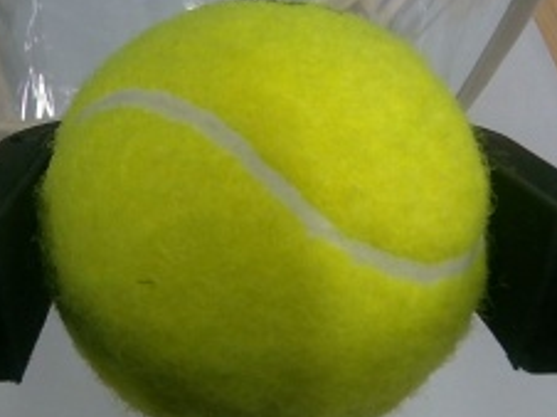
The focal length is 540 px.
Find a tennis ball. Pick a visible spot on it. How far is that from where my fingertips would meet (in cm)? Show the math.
Where the fingertips would meet: pixel (253, 198), depth: about 11.2 cm
Tennis ball: pixel (264, 193), depth: about 6.4 cm
Forward = object depth - fingertip depth = 6.4 - 11.2 = -4.8 cm
Right of the fingertips: about -0.2 cm
Down from the fingertips: about -0.3 cm
Distance = sqrt(forward^2 + right^2 + down^2) = sqrt((-4.8)^2 + (-0.2)^2 + (-0.3)^2) = 4.8 cm
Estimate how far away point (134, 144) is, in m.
0.07
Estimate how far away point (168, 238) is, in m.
0.07
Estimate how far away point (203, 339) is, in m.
0.06
